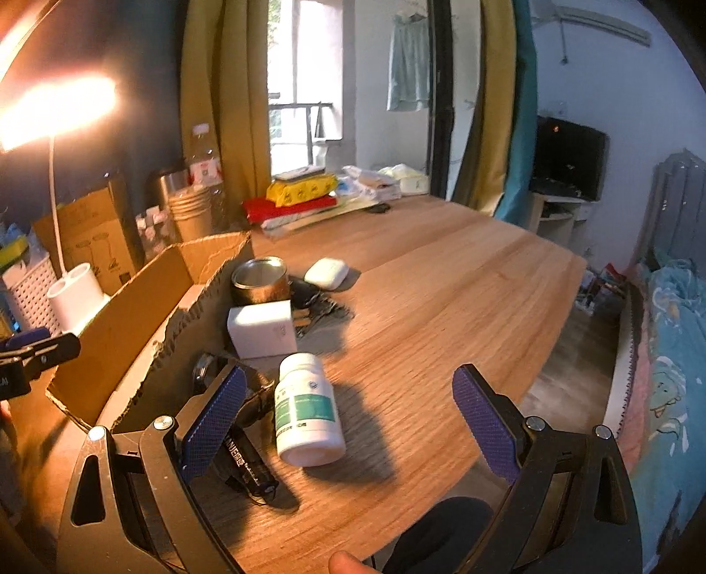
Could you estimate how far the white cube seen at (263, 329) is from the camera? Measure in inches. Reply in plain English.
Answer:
The image puts the white cube seen at (263, 329) at a depth of 8.7 inches.
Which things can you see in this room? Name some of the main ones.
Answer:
Table, lamp, cardboard box, white bottle, metal tin, curtains, bed
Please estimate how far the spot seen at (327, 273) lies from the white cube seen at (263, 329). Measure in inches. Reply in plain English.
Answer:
Measured point to point, the spot seen at (327, 273) and the white cube seen at (263, 329) are 5.0 inches apart.
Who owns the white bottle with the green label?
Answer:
I can't tell from the photo who owns that bottle.
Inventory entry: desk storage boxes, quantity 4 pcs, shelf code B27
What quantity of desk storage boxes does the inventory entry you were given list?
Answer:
4 pcs
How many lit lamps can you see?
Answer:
One
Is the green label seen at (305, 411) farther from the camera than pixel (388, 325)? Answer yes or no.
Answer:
no
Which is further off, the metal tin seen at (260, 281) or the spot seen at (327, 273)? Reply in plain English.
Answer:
Of the metal tin seen at (260, 281) and the spot seen at (327, 273), the one with the larger depth is the spot seen at (327, 273).
